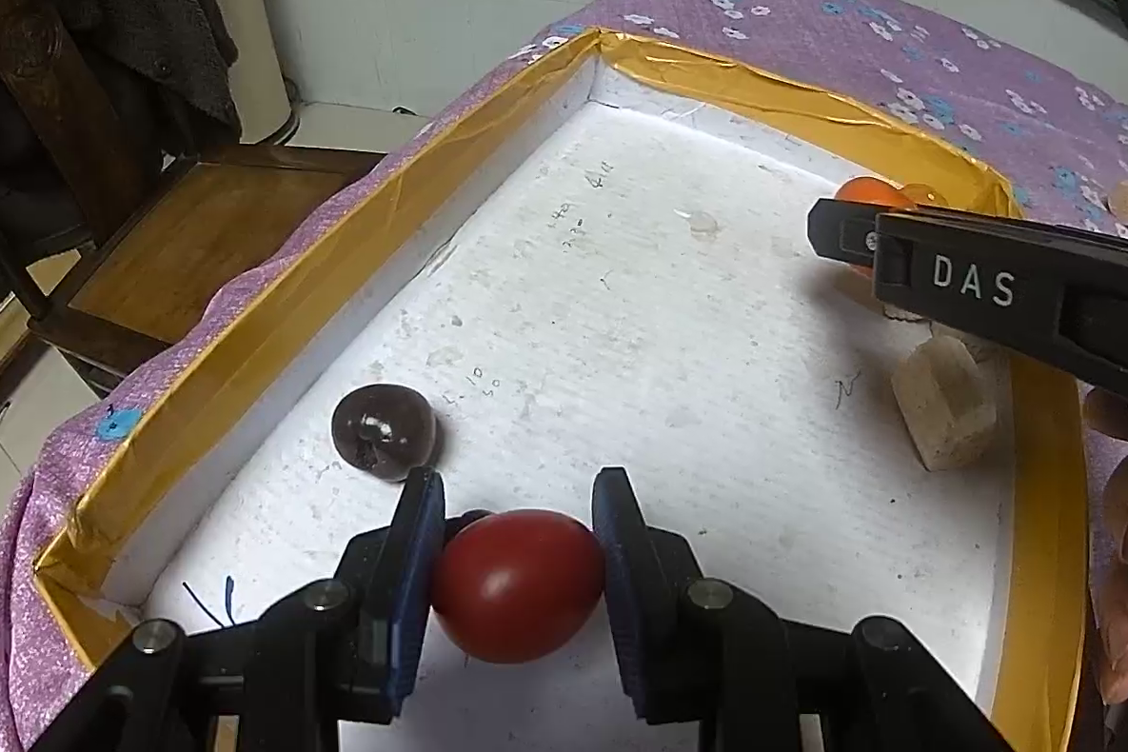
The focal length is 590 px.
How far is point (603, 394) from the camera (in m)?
0.170
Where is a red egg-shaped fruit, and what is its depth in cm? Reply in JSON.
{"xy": [521, 579], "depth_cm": 8.9}
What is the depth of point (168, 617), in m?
0.120
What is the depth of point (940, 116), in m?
0.310
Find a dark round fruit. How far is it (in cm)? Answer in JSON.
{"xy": [383, 425], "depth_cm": 14.0}
